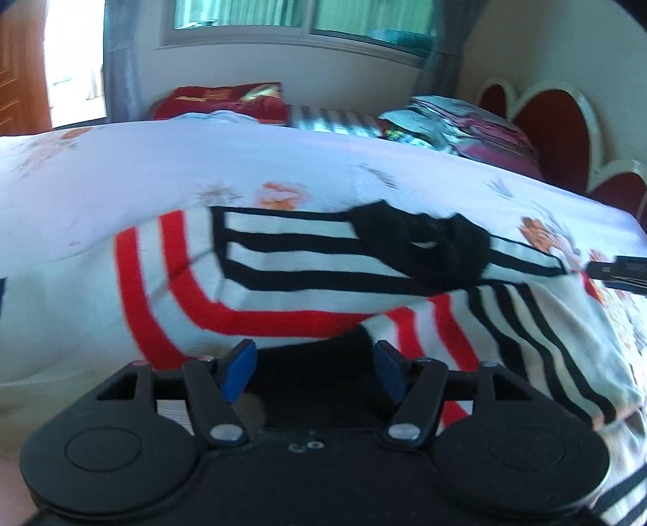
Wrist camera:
Prompt: is the sweater located at [283, 283] further away than 20 inches from cam
(A) No
(B) Yes
Response: A

Prompt: The black collar located at [421, 247] farther than the surface at [394, 290] by?
(A) 1.5 inches
(B) 0.9 inches
Response: A

Prompt: Give me the range from the camera to the flowery bedsheet located at [202, 162].
(A) 20.1 inches
(B) 12.5 inches
Response: B

Prompt: how far behind the surface at [415, 282], depth-wise, is the surface at [410, 219]?
(A) 4.2 inches
(B) 2.3 inches
(C) 7.6 inches
Response: B

Prompt: How much distance separates the camera from the surface at [300, 100]?
(A) 18.1 inches
(B) 60.4 inches
(C) 33.1 inches
(D) 9.9 inches
Response: B

Prompt: Give me the depth of the surface at [108, 418].
(A) 6.9 inches
(B) 4.7 inches
(C) 3.2 inches
(D) 2.1 inches
Response: D

Prompt: what is distance between the sweater located at [283, 283] and the flowery bedsheet located at [202, 162]
(A) 4.6 inches
(B) 8.3 inches
Response: B

